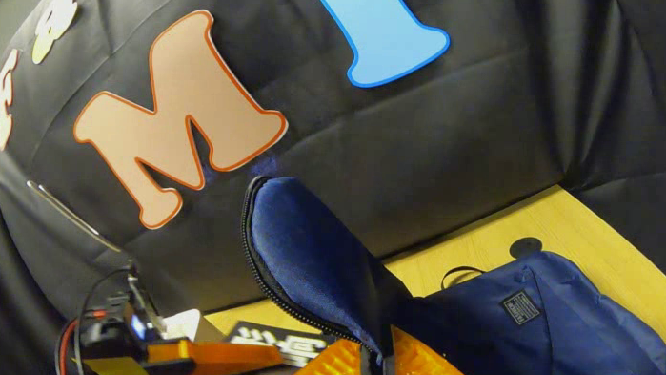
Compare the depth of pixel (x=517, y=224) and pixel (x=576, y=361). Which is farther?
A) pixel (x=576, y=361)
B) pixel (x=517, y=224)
B) pixel (x=517, y=224)
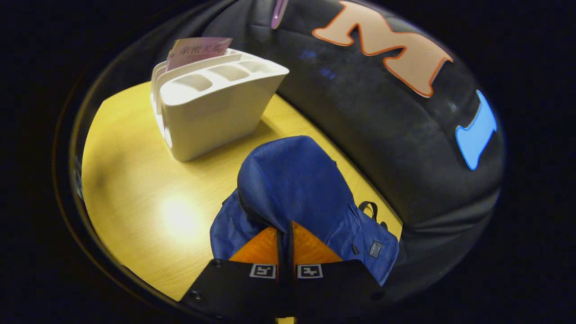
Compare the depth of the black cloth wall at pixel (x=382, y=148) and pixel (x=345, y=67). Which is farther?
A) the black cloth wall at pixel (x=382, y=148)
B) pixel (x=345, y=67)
A) the black cloth wall at pixel (x=382, y=148)
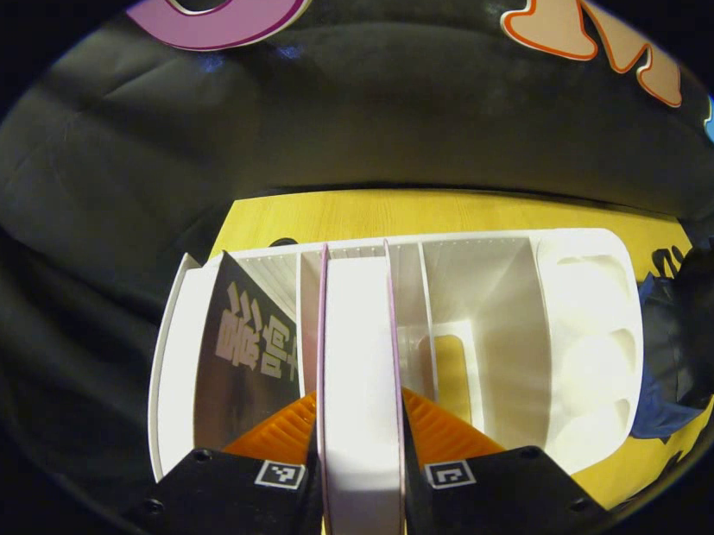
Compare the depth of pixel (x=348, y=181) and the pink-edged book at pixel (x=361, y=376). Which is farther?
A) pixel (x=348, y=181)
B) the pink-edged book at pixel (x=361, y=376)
A) pixel (x=348, y=181)
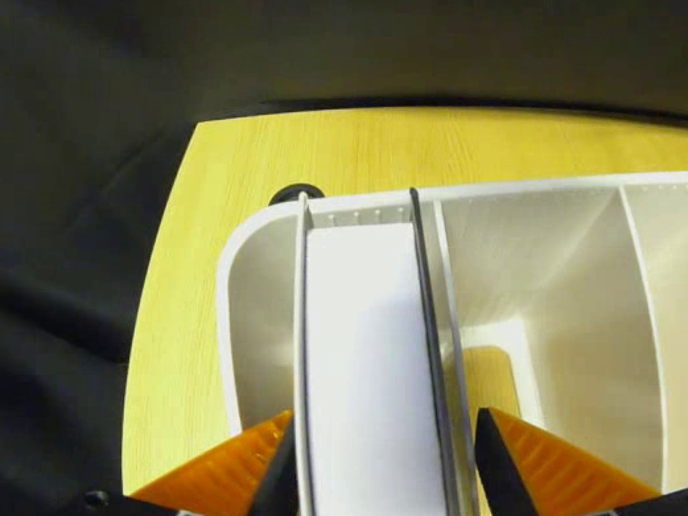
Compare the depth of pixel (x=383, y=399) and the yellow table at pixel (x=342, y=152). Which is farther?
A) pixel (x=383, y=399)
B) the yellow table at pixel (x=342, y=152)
B) the yellow table at pixel (x=342, y=152)
